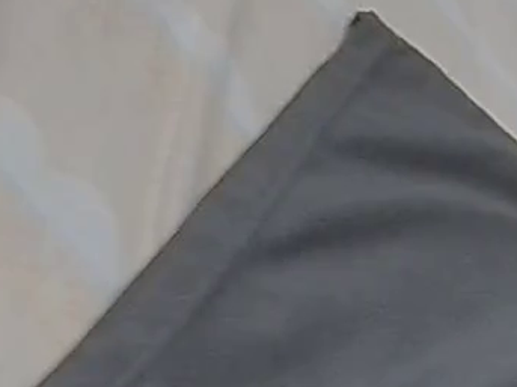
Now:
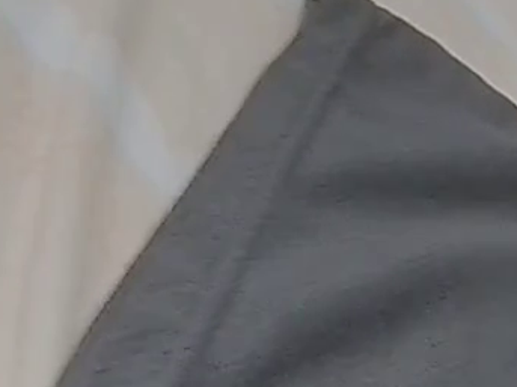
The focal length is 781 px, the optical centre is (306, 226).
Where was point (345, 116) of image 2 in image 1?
[364, 104]
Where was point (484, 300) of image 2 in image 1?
[440, 232]
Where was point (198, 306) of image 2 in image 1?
[264, 196]
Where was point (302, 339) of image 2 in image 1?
[321, 227]
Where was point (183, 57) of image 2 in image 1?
[264, 55]
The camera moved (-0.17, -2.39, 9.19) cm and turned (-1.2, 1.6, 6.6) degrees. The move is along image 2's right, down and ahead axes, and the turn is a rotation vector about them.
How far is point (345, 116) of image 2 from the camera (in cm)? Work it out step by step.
In image 1: (364, 104)
Lens distortion: small
Corrected for the turn = (364, 104) rotated by (1.2, -1.6, -6.6) degrees = (327, 83)
Shift in y = 83 - 116 = -33 px
Pixels from centre = 83 - 226 = -143 px
Depth = (focal length × move down - pixels from centre × move ahead) / shift = (781 × (-2.39) - (-143) × 9.19) / (-33) = (-1866.59 - (-1314.17)) / (-33) = -552.42 / (-33) = 16.7 cm
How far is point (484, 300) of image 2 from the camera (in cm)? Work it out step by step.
In image 1: (440, 232)
Lens distortion: small
Corrected for the turn = (440, 232) rotated by (1.2, -1.6, -6.6) degrees = (417, 202)
Shift in y = 202 - 300 = -98 px
Pixels from centre = 202 - 226 = -24 px
Depth = (focal length × move down - pixels from centre × move ahead) / shift = (781 × (-2.39) - (-24) × 9.19) / (-98) = (-1866.59 - (-220.56)) / (-98) = -1646.03 / (-98) = 16.8 cm
